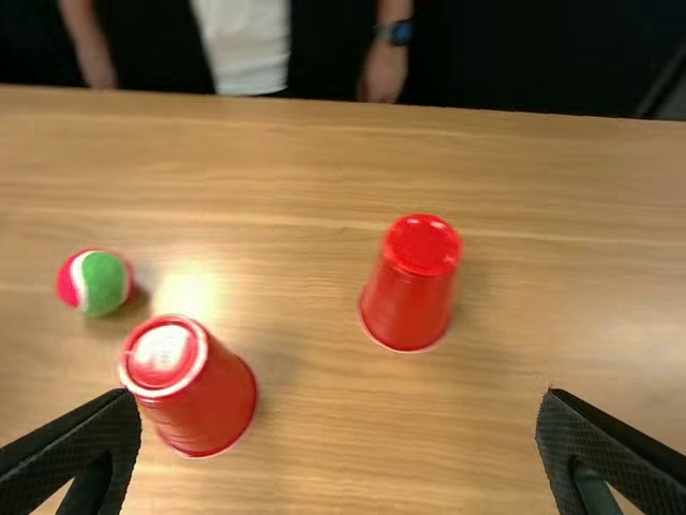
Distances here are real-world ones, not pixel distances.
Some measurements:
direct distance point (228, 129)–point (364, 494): 48.3 cm
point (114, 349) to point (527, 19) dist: 90.6 cm
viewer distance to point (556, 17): 81.0 cm
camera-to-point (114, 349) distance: 40.7 cm
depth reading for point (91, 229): 49.0 cm
